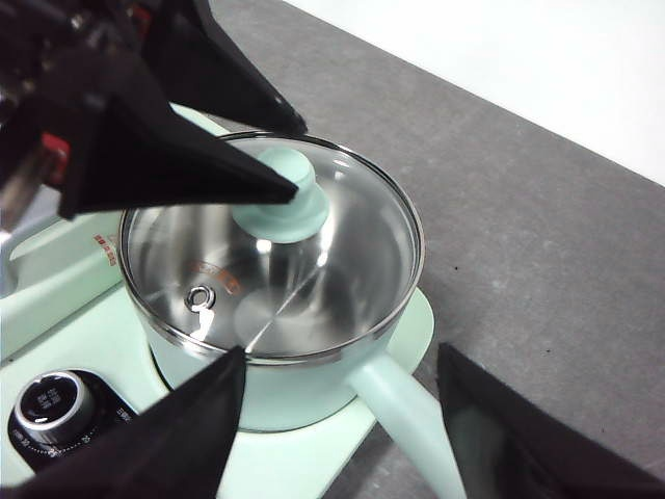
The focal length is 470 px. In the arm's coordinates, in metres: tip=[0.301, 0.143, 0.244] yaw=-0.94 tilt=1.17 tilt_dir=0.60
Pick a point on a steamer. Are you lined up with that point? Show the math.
Steamer: pixel (302, 390)
Spot straight below the gripper: below the image
Gap right in the image ≈ -0.010 m
Gap up in the image ≈ 0.046 m
Image right, in the arm's axes = (cos(yaw), sin(yaw)) = (cos(-0.94), sin(-0.94)) = (0.590, -0.808)
Image up, in the arm's axes = (-sin(yaw), cos(yaw)) = (0.808, 0.590)
Move = gap right * image right + gap up * image up = -0.010 * (0.590, -0.808) + 0.046 * (0.808, 0.590) = (0.031, 0.035) m
New position = tip + move = (0.301, 0.143) + (0.031, 0.035) = (0.332, 0.178) m
Distance to move = sqrt(0.031^2 + 0.035^2) = 0.047 m
Lined up (within 0.02 m)? 0.047 >= 0.02, so no
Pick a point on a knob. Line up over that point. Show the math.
Knob: pixel (281, 222)
Spot straight below the gripper: below the image
Gap right in the image ≈ -0.027 m
Gap up in the image ≈ 0.100 m
Image right, in the arm's axes = (cos(yaw), sin(yaw)) = (cos(-0.94), sin(-0.94)) = (0.590, -0.808)
Image up, in the arm's axes = (-sin(yaw), cos(yaw)) = (0.808, 0.590)
Move = gap right * image right + gap up * image up = -0.027 * (0.590, -0.808) + 0.100 * (0.808, 0.590) = (0.065, 0.081) m
New position = tip + move = (0.301, 0.143) + (0.065, 0.081) = (0.366, 0.224) m
Distance to move = sqrt(0.065^2 + 0.081^2) = 0.104 m
Lined up already (within 0.02 m)? 0.104 >= 0.02, so no
